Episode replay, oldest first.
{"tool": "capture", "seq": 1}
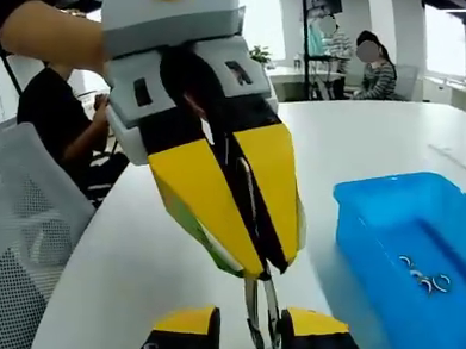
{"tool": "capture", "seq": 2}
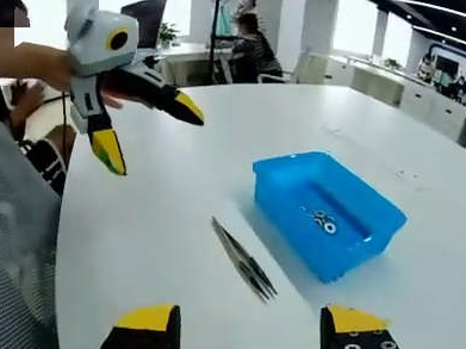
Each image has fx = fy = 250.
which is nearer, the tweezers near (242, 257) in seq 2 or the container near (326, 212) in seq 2 The tweezers
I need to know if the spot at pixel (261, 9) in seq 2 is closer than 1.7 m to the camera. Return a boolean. False
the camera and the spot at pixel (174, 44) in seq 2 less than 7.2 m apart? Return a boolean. True
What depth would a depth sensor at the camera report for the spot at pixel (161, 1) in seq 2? ~0.762 m
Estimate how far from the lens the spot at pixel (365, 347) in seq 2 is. ~0.063 m
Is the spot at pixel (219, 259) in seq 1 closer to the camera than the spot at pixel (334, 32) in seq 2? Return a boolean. True
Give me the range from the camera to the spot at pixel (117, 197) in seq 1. ~0.328 m
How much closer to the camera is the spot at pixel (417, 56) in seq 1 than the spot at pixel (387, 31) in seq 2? 1.494 m
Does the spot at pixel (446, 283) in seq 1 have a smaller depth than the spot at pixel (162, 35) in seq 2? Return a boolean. True
